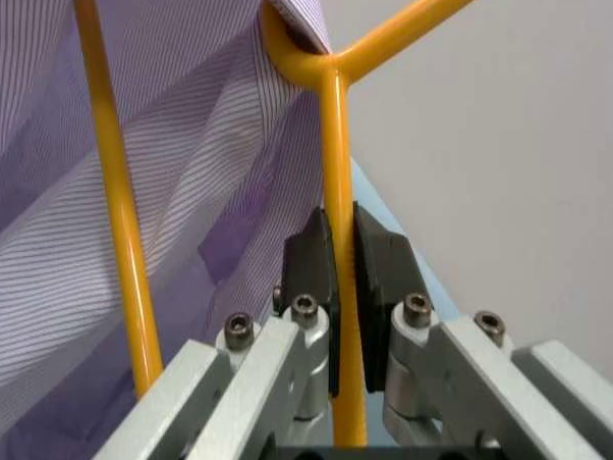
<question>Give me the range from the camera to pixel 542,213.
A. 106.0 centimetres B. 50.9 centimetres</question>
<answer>B</answer>
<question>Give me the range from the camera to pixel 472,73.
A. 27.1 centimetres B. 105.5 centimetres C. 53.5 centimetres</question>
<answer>C</answer>
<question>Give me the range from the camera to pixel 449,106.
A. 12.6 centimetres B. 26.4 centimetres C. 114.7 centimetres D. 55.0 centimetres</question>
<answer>D</answer>
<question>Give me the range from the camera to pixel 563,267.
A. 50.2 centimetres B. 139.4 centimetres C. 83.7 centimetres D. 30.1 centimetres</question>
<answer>A</answer>
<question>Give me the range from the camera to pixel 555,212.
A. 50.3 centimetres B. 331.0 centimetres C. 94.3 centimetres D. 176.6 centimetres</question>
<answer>A</answer>
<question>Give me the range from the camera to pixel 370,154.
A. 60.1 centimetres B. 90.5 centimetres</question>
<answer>A</answer>
